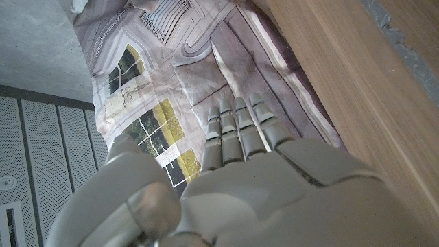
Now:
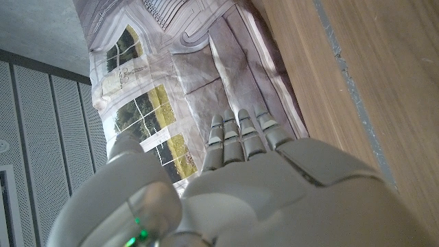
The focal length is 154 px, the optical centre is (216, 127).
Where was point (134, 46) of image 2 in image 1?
[135, 65]
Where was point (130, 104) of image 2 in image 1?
[135, 124]
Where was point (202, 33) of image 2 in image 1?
[204, 41]
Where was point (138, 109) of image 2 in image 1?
[143, 128]
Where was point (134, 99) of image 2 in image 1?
[139, 118]
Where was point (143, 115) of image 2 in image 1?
[149, 134]
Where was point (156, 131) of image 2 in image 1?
[164, 149]
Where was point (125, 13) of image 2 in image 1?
[125, 33]
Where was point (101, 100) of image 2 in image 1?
[105, 123]
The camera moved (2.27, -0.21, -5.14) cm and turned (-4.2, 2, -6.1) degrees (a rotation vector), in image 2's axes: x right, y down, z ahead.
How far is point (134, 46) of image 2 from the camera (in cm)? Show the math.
In image 1: (135, 65)
Lens distortion: small, but non-square pixels can throw off triangulation
Depth ~ 69.7 cm
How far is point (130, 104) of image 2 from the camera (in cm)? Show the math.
In image 1: (135, 124)
Lens distortion: small
Without the rotation = (135, 124) rotated by (4.2, -2, 6.1) degrees = (129, 103)
Parallax in x = 129 - 130 = -1 px, too small to triangulate
Depth ~ 59.5 cm
